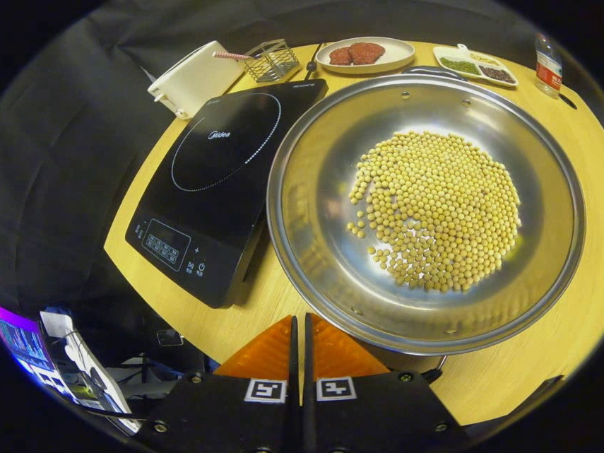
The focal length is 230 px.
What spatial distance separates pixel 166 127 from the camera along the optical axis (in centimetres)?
65.9

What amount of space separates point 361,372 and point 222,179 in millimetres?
247

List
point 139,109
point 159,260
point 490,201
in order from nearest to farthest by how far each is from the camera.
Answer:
point 490,201
point 159,260
point 139,109

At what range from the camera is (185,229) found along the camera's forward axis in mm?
241

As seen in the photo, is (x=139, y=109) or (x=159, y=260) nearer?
(x=159, y=260)

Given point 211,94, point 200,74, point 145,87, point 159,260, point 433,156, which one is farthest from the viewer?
point 145,87

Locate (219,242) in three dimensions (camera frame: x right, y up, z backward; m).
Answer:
(-0.083, -0.018, -0.216)

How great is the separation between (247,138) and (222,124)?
0.082 metres

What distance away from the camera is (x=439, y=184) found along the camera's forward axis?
0.181 m

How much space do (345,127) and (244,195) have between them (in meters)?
0.131

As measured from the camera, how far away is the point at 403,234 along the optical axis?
18.2 centimetres

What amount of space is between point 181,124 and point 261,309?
1.800ft

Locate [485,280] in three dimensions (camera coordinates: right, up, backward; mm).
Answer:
(152, -51, -137)

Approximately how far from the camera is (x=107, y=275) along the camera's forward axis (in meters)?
0.658

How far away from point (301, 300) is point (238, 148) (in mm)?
212

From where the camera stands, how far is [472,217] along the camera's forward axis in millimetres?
160

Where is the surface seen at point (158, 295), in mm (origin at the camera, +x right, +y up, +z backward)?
(-216, -119, -279)

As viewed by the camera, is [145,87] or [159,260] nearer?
[159,260]

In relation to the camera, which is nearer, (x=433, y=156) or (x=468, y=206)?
(x=468, y=206)

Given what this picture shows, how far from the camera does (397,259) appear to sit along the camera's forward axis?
0.582 feet

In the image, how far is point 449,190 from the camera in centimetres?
17.6

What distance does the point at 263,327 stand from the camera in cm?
21.0

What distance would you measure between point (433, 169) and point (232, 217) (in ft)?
0.683
